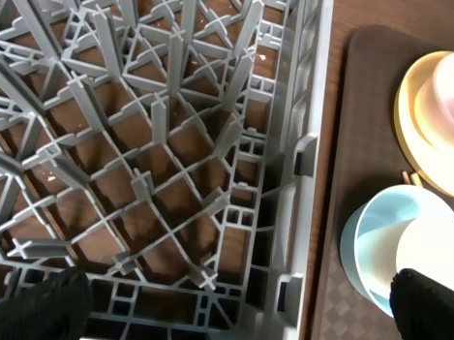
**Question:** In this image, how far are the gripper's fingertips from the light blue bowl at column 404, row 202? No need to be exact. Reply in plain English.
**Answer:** About 0.26 metres straight-line.

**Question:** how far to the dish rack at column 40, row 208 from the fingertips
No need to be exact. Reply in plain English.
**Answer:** Approximately 0.23 metres.

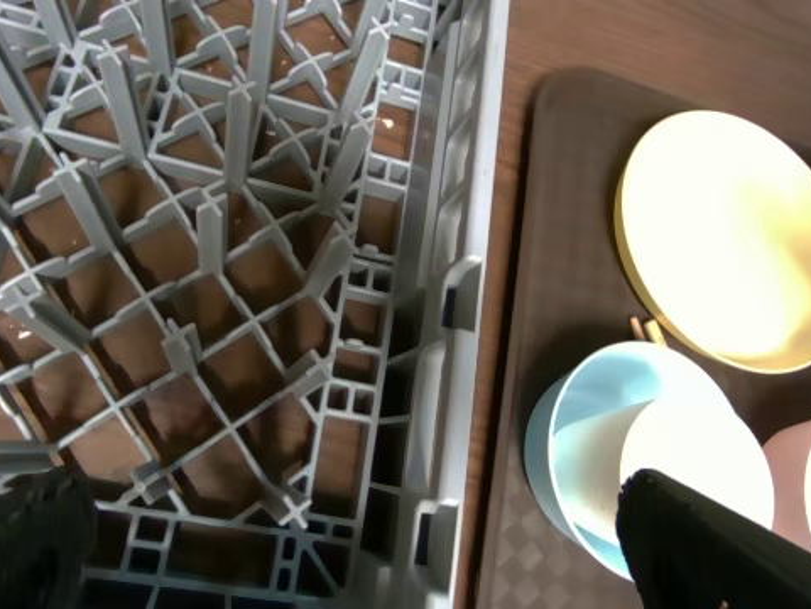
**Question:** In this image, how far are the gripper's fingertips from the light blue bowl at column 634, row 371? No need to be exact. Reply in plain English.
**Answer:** About 0.26 metres straight-line.

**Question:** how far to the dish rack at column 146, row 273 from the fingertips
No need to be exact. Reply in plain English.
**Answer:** Approximately 0.23 metres.

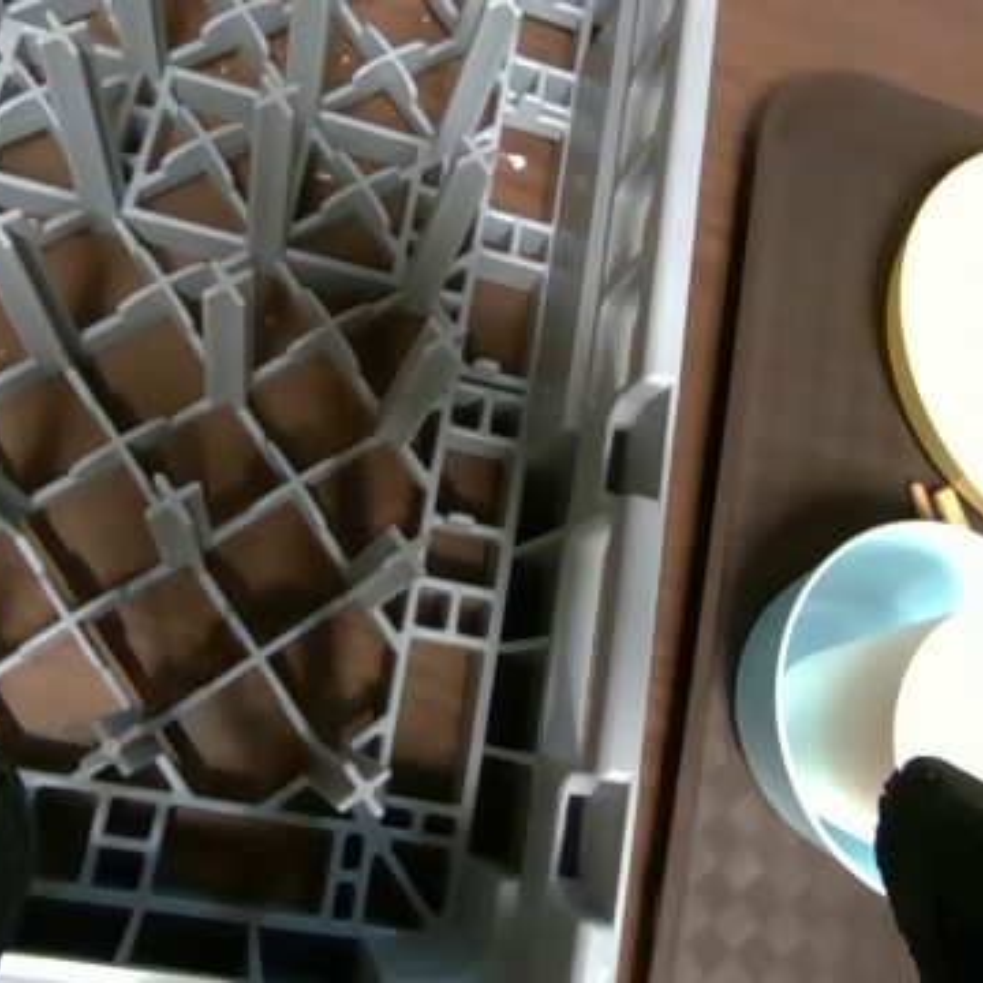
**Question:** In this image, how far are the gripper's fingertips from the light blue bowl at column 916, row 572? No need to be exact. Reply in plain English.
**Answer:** About 0.26 metres straight-line.

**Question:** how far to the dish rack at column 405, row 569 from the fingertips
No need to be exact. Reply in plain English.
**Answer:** Approximately 0.14 metres.

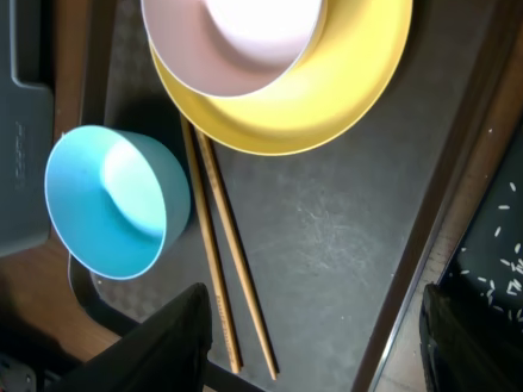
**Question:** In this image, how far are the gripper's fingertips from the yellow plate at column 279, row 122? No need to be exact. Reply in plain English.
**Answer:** About 0.19 metres straight-line.

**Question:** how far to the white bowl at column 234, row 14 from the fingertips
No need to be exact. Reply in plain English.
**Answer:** Approximately 0.23 metres.

